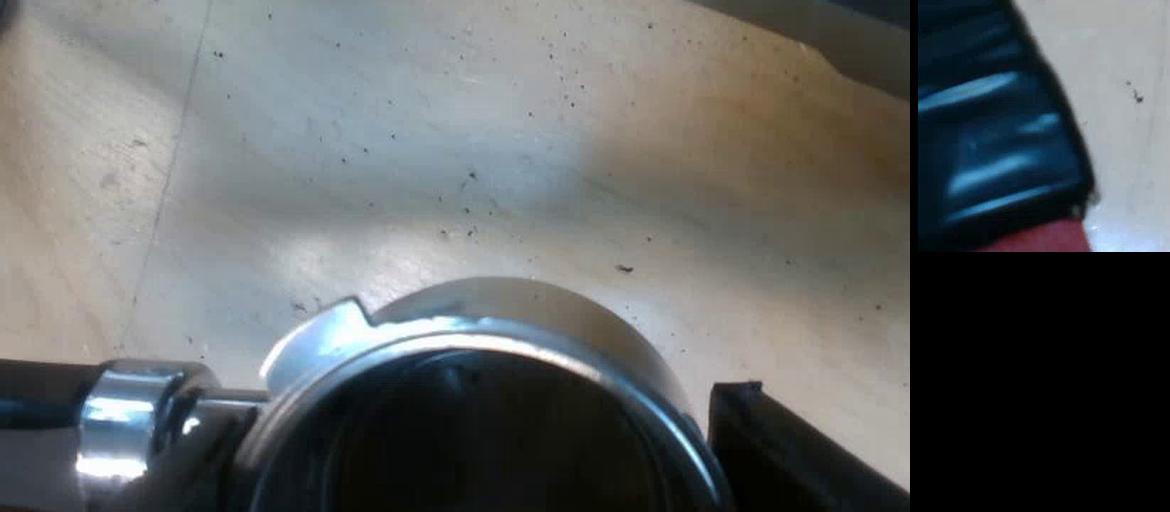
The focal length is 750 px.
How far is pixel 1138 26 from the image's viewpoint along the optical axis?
26.1cm

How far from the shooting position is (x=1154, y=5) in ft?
0.87

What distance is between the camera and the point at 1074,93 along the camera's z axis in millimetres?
252

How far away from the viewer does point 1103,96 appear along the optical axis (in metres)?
0.25

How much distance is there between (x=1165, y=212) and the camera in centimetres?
23.9

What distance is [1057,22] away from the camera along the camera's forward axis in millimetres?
261

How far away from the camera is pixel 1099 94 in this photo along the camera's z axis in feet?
0.83

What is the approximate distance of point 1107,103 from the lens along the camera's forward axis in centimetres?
25.1

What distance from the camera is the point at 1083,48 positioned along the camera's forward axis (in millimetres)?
258
